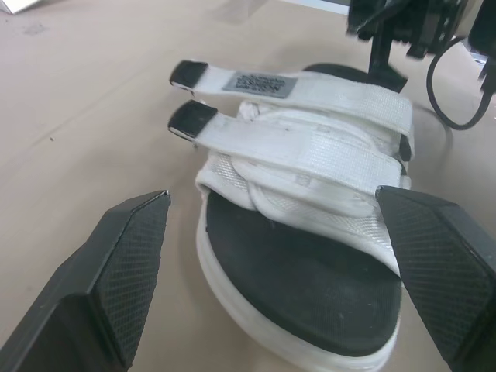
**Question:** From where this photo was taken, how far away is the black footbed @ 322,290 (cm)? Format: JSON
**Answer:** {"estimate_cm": 11.9}

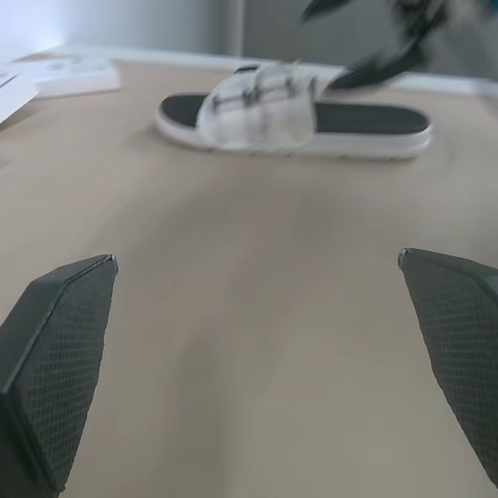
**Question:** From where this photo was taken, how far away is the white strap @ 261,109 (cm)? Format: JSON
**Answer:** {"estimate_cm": 36.4}

